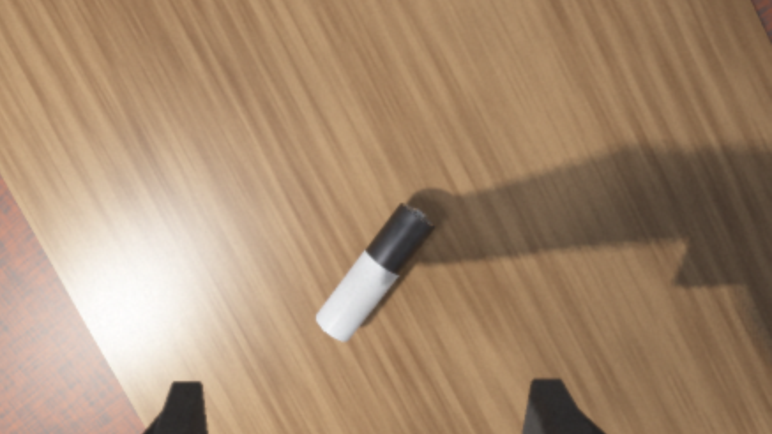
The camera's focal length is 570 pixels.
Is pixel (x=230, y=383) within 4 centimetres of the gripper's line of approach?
No
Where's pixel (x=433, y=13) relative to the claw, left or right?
Right
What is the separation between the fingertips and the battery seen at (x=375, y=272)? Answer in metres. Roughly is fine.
Approx. 0.06 metres
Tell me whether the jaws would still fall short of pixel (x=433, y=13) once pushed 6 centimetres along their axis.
Yes
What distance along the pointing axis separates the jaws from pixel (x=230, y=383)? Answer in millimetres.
Approx. 66 millimetres
